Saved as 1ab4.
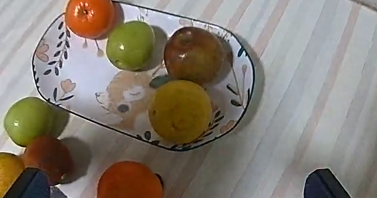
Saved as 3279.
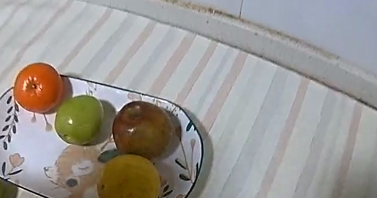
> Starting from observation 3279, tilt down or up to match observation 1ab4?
Down
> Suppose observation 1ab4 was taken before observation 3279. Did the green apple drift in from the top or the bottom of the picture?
The top
